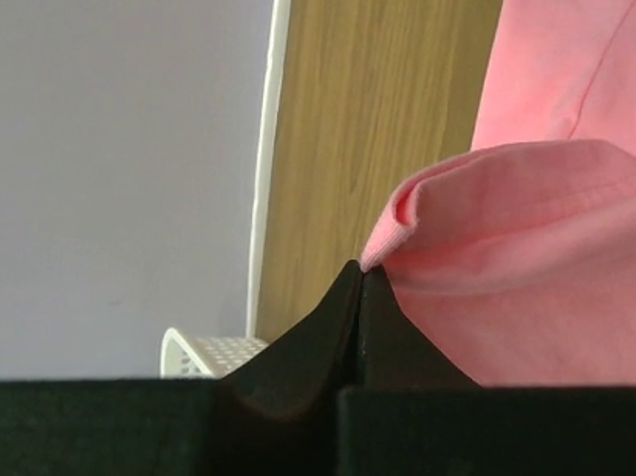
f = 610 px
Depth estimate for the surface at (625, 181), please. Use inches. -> 7 inches
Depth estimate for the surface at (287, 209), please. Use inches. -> 21 inches
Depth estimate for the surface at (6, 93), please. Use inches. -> 19 inches
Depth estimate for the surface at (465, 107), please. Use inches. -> 12 inches
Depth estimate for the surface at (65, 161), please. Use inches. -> 21 inches
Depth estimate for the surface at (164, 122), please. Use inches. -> 21 inches
